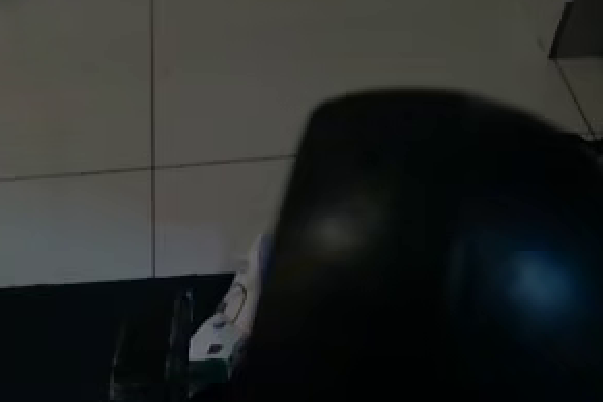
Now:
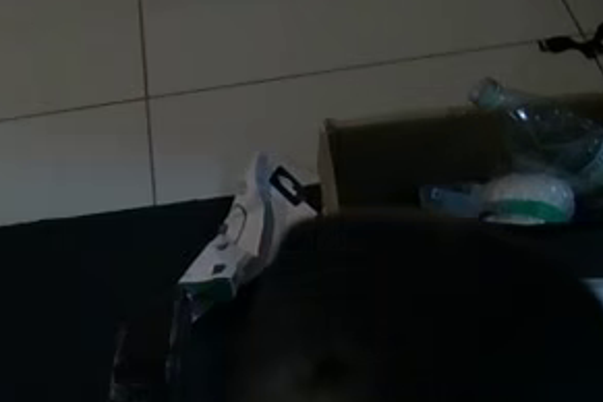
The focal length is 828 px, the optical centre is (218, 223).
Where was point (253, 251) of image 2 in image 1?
[249, 331]
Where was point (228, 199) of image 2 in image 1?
[229, 277]
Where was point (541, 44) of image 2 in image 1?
hidden
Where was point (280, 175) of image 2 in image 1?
hidden
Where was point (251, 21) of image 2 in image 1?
[262, 98]
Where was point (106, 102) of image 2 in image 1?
[112, 169]
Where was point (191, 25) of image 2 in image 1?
[202, 98]
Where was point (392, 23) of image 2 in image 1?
hidden
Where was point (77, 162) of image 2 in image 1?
[78, 227]
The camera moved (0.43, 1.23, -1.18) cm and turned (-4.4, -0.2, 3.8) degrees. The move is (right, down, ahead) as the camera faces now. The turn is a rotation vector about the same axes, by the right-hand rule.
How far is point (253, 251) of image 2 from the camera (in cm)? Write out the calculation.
In image 1: (249, 331)
Lens distortion: small
Corrected for the turn = (249, 331) rotated by (4.4, 0.2, -3.8) degrees = (257, 265)
Parallax in y = 265 - 251 = 14 px
Pixels from centre = 265 - 223 = 42 px
Depth = (focal length × move down - pixels from centre × move ahead) / parallax = (828 × 1.23 - 42 × (-1.18)) / 14 = (1018.44 - (-49.56)) / 14 = 1068 / 14 = 76.3 cm
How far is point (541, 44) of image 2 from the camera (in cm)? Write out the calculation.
In image 1: hidden, so can't triangulate
Depth ≈ 91.0 cm
